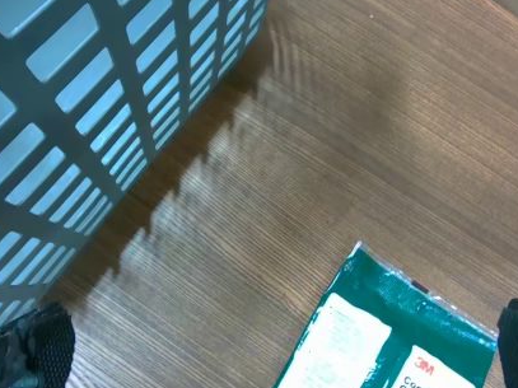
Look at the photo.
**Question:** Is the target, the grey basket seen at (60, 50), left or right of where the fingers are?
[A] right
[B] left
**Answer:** B

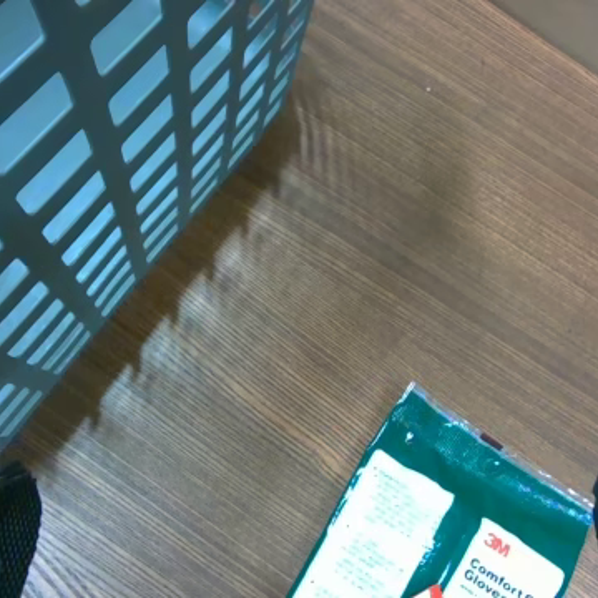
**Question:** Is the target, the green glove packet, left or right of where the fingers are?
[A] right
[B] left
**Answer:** A

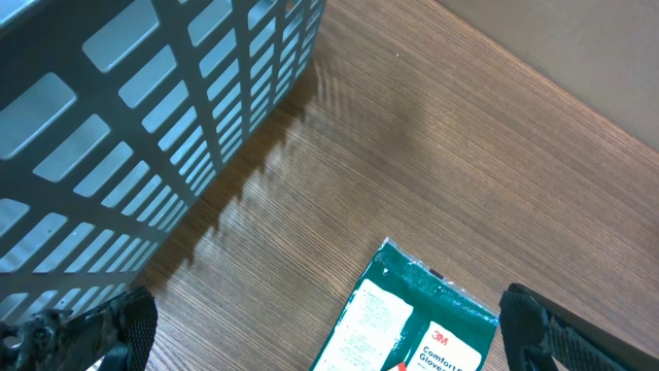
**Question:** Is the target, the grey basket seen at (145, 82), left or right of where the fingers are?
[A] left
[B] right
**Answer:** A

